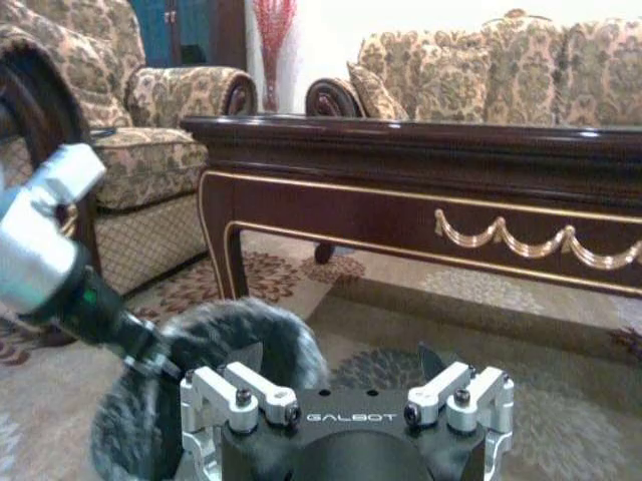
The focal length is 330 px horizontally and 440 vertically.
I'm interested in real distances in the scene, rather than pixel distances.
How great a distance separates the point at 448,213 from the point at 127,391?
1.877 ft

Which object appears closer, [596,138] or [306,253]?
[596,138]

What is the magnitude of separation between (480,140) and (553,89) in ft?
5.83

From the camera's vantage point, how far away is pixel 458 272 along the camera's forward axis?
4.805 ft

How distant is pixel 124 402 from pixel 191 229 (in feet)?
3.34

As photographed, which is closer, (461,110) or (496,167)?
(496,167)

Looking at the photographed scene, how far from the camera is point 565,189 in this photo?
0.55m

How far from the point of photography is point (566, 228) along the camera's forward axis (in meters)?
0.56

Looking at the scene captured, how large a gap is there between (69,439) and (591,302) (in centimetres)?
166.7

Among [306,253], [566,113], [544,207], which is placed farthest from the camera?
[566,113]

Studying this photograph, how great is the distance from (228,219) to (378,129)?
16.76 inches

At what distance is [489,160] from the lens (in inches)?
22.91

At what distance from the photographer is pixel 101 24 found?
4.934 ft

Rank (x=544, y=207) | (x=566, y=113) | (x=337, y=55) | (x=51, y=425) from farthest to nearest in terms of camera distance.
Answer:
(x=337, y=55)
(x=566, y=113)
(x=51, y=425)
(x=544, y=207)

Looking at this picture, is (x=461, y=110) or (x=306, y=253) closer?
(x=306, y=253)

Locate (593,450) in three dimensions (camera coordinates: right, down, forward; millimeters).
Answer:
(566, 331, 690)

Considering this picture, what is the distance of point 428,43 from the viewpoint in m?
2.08

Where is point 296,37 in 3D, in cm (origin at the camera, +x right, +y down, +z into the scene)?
(-25.6, -129.8, 271.5)

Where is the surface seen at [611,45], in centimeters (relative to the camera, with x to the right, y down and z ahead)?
(153.4, -80.1, 176.2)

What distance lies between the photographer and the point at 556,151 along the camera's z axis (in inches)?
20.95

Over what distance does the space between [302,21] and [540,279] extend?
2.59m

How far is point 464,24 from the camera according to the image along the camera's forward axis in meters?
2.25

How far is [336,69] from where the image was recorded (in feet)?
8.65
